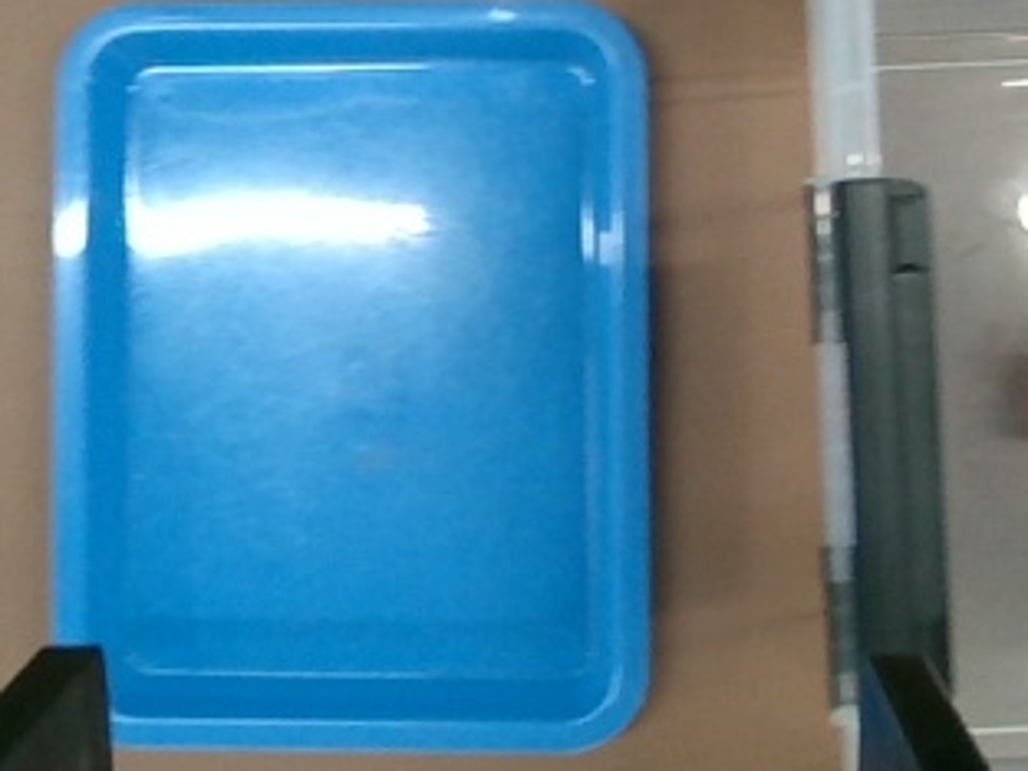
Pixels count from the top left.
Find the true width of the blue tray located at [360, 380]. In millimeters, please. Roughly 268 mm
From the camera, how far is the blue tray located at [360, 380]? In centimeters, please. Roughly 59.4 cm
